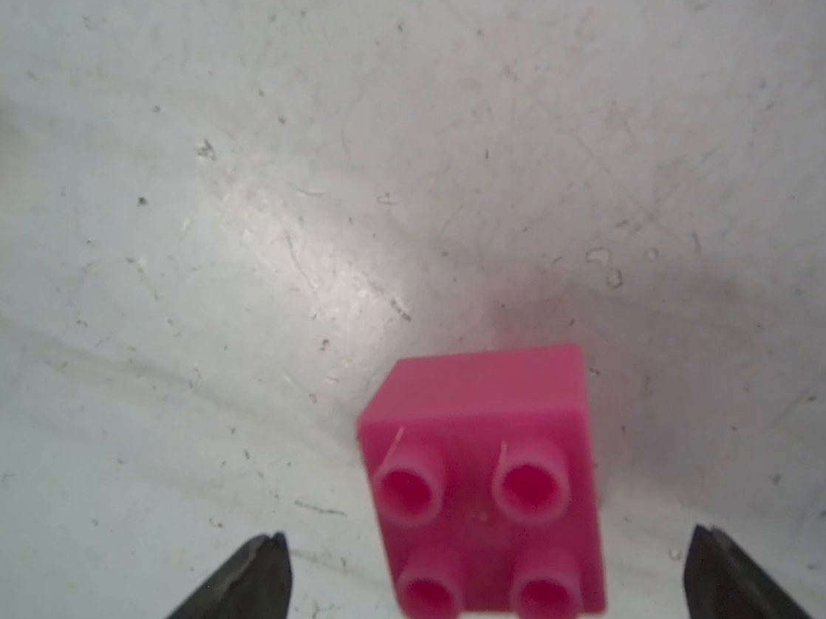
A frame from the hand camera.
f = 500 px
fingertips to the pink plastic cube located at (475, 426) (centimetres):
left: 0.1, up: 4.1 and back: 1.0
